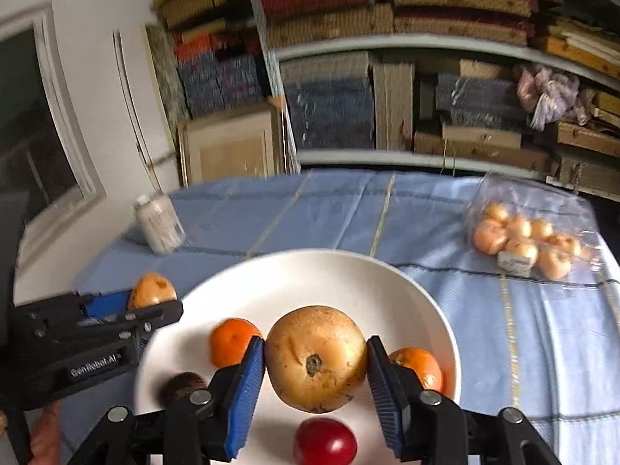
1. How much jaw opening does the tan fruit at 314,347 require?
About 4 centimetres
2. Which of these two is further from the camera: the drink can, the tan fruit at 314,347?
The drink can
3. Please tell me the depth of the red fruit at 324,447 as seen from the camera.
About 14 centimetres
